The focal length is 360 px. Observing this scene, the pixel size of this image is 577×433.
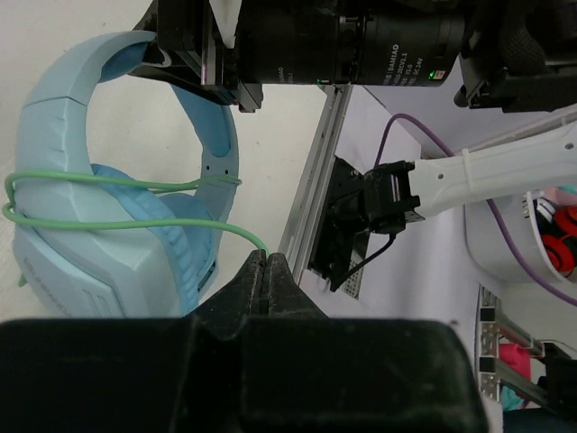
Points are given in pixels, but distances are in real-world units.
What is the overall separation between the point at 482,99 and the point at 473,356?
71.2 cm

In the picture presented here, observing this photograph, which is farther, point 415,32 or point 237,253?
point 237,253

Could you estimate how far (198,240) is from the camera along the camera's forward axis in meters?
0.265

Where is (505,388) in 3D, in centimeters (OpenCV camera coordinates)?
(49.2, 37.1, 77.0)

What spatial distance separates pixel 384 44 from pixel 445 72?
0.037 meters

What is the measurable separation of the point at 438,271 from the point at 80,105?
2.320 feet

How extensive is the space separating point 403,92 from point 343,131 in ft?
0.526

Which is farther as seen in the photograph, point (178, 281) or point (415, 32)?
point (178, 281)

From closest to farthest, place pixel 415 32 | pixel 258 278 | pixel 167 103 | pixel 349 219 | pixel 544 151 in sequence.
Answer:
pixel 258 278, pixel 415 32, pixel 544 151, pixel 167 103, pixel 349 219

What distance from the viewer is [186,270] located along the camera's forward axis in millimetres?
199

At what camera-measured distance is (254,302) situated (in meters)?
0.091

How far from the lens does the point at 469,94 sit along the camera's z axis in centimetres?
19.0

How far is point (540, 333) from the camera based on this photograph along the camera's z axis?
0.968 metres

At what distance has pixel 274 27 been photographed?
0.559ft

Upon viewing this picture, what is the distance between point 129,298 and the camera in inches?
6.55

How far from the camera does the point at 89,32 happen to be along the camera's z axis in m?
0.389

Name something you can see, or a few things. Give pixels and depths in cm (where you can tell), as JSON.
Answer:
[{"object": "ear cup", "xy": [108, 262], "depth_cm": 16.0}, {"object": "thin green cable", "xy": [118, 224]}]

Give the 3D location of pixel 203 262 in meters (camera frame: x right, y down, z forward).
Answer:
(-0.058, 0.032, 0.264)
